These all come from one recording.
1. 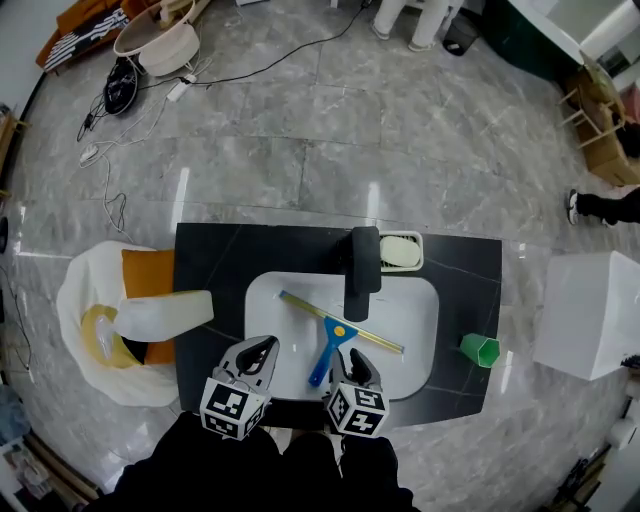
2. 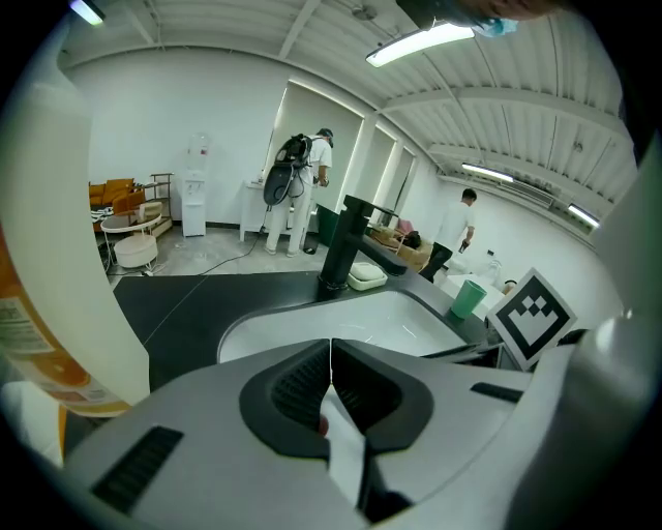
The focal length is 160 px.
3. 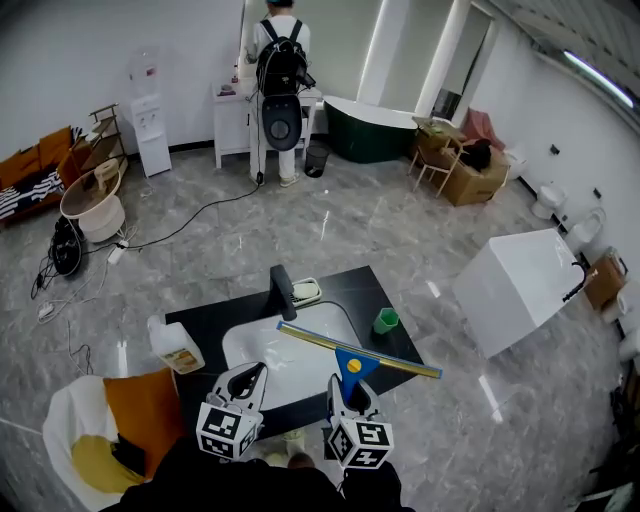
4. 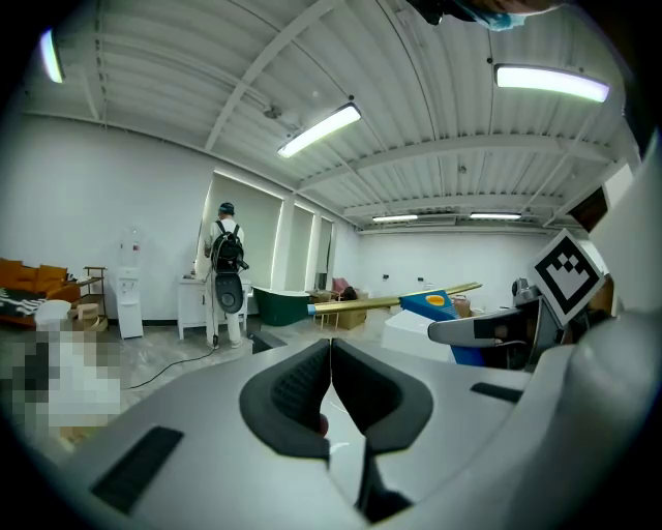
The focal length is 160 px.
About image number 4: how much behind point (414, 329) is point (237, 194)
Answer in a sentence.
I'd say 1.05 m.

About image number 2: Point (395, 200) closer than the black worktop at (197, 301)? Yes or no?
no

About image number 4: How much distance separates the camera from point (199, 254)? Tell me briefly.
Approximately 2.22 m.

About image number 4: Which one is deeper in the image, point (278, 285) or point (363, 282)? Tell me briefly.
Probably point (363, 282).

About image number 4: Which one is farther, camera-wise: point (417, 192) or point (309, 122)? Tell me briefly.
Looks like point (417, 192).

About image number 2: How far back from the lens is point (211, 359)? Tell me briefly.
0.14 m from the camera.

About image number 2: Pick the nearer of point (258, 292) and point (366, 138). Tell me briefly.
Closer: point (258, 292)

